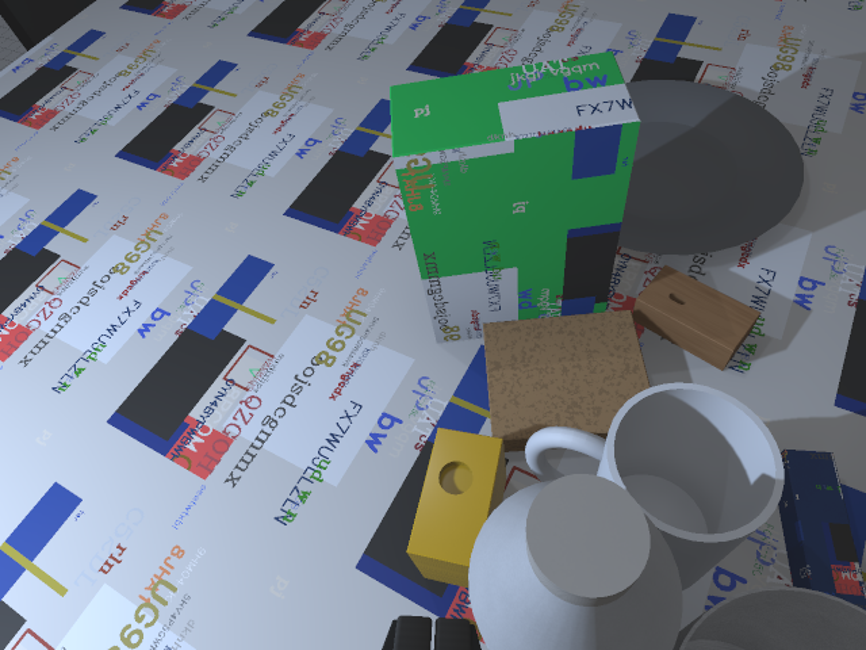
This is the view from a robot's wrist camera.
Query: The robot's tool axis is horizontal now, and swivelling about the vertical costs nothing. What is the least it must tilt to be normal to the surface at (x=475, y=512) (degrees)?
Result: 90
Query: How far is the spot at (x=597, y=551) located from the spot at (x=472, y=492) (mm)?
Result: 157
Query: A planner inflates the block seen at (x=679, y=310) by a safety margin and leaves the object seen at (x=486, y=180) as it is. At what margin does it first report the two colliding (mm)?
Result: 19
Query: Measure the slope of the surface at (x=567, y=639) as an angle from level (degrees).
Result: 62
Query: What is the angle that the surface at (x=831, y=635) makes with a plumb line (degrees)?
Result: 1
